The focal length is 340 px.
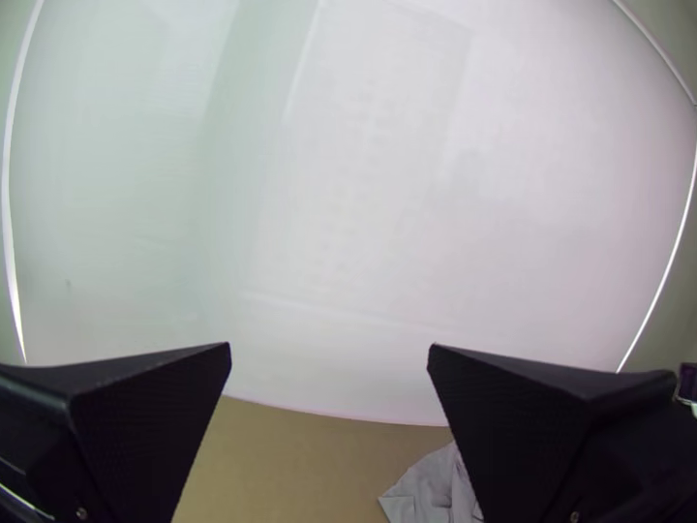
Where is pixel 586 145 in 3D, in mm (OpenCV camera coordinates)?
(519, -251, 559)

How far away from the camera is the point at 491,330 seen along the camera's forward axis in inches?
26.89

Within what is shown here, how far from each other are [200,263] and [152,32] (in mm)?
426

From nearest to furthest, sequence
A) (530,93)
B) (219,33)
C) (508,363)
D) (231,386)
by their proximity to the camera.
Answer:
(508,363) < (219,33) < (530,93) < (231,386)

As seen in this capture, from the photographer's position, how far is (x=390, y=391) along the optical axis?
0.698 meters

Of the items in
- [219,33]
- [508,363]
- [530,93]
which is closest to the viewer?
[508,363]

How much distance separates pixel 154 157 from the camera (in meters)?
0.468

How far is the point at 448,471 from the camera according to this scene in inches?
23.29

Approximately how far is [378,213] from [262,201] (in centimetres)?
19.2

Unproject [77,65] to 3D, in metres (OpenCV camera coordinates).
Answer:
(-0.484, -0.364, 0.375)

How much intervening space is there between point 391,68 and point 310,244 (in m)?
0.326

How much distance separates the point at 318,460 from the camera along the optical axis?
55.1 cm

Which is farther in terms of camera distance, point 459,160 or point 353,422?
point 353,422

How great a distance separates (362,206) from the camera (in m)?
0.550

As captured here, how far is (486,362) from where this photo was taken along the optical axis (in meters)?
0.074

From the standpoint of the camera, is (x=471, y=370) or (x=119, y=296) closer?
(x=471, y=370)

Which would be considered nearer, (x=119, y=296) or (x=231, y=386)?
(x=119, y=296)

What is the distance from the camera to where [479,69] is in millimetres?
486

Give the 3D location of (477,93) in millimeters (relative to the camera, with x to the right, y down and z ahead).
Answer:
(229, -294, 503)

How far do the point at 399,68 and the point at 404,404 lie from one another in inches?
27.10

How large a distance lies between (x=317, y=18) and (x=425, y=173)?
1.042 feet

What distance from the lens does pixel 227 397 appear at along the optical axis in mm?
628

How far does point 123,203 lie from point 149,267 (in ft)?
0.415
